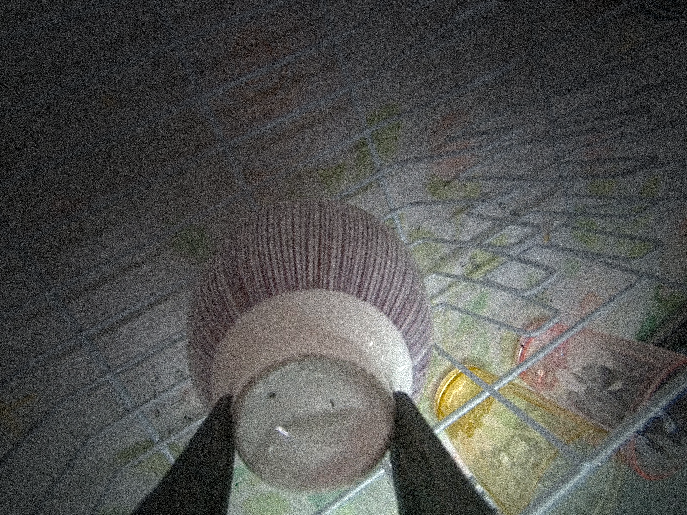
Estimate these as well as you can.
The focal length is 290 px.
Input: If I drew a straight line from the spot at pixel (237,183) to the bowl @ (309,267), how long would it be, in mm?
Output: Approximately 109 mm
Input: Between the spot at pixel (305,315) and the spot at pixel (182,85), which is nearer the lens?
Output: The spot at pixel (305,315)
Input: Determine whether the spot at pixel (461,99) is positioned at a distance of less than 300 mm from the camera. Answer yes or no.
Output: Yes
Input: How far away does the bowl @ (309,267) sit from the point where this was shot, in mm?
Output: Approximately 96 mm
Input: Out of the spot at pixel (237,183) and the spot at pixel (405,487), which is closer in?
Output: The spot at pixel (405,487)
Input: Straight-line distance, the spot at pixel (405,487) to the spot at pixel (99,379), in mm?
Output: Approximately 160 mm
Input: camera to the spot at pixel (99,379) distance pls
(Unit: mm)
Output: Approximately 145 mm
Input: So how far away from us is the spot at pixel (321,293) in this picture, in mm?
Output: Approximately 93 mm
